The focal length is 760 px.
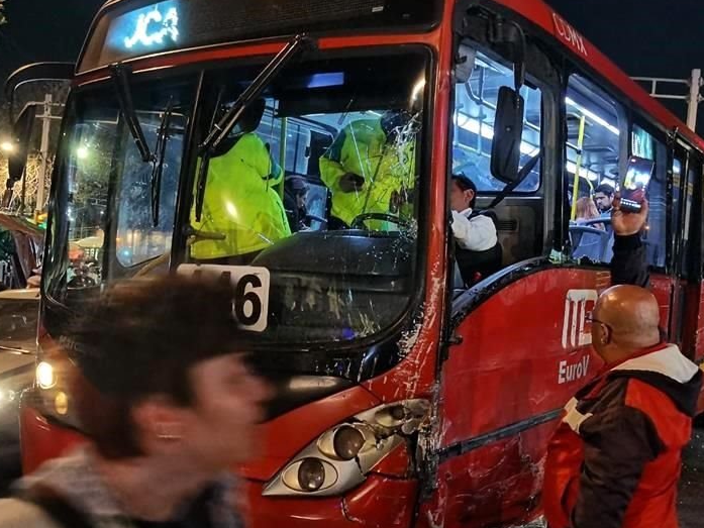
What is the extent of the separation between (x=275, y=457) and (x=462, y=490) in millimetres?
992

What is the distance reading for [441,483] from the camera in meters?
3.38

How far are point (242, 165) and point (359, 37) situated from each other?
0.92 meters

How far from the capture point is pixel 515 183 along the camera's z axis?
3.53m

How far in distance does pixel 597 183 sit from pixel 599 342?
2.97 metres

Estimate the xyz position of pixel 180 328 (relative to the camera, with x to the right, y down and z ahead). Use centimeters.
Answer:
(-79, 30, 351)

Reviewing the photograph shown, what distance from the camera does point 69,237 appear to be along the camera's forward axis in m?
4.27

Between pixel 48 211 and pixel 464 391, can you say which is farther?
pixel 48 211

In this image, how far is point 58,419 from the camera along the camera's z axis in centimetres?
385

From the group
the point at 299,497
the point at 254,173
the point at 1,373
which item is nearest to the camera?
the point at 299,497

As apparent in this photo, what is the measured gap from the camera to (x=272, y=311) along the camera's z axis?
335 cm

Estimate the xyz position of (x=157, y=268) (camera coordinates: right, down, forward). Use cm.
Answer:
(-97, 2, 380)

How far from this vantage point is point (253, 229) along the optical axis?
378 centimetres

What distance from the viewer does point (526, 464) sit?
4.27 m

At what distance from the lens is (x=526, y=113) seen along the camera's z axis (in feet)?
13.9

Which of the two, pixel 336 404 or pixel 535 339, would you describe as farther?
pixel 535 339

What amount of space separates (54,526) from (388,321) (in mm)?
2419

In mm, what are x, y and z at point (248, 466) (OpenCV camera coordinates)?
(-435, 856, 3244)

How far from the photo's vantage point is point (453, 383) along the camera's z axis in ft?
11.3

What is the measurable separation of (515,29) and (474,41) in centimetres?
22

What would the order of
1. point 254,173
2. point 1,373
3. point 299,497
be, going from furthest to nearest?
point 1,373, point 254,173, point 299,497

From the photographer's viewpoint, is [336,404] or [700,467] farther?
[700,467]

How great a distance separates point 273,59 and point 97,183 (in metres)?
1.39
